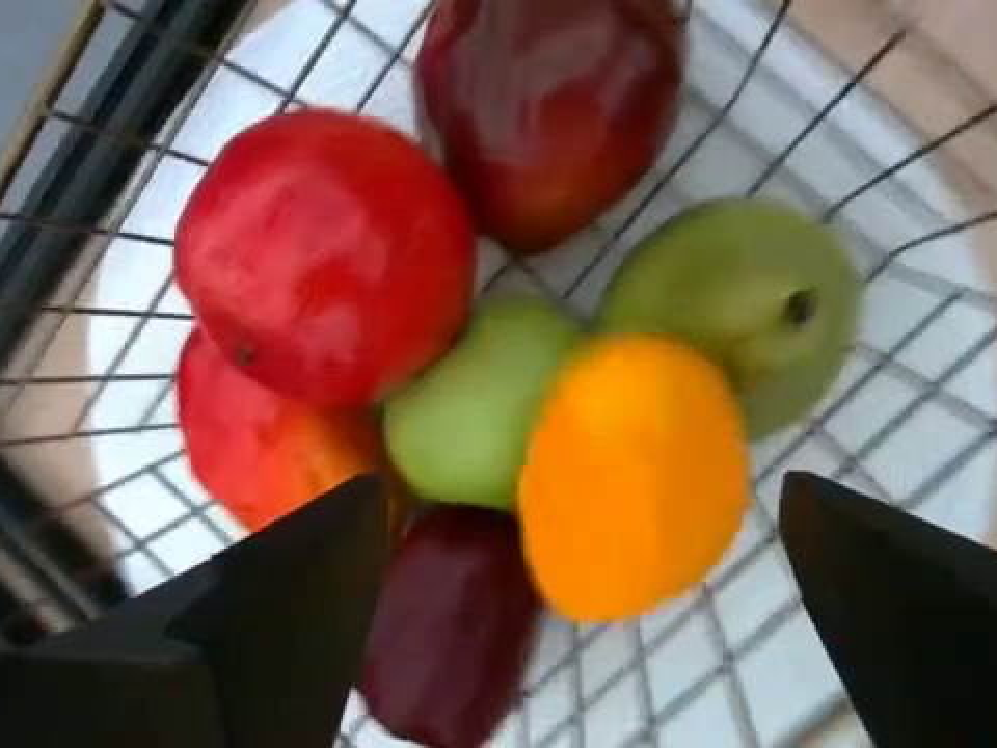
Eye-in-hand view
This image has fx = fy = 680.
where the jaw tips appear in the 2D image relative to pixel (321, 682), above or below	above
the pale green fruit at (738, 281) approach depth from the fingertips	60 mm
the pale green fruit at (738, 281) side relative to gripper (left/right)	right
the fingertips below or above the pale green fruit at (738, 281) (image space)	below
